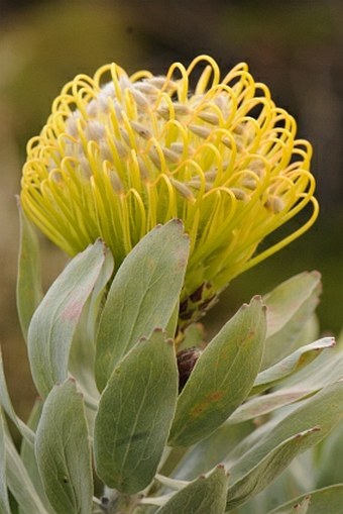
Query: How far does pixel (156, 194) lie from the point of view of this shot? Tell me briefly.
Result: The depth is 47.6 centimetres.
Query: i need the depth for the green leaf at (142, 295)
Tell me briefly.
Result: That's 45.4 centimetres.
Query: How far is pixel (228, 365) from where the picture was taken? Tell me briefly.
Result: Maybe 43.9 centimetres.
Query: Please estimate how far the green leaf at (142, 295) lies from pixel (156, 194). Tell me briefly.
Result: About 4.1 centimetres.
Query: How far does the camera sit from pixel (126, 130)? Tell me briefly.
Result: The depth is 48.0 centimetres.
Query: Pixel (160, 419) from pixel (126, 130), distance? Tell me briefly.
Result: Estimated: 10.6 centimetres.
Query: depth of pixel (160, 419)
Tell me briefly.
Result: Maybe 43.6 centimetres.
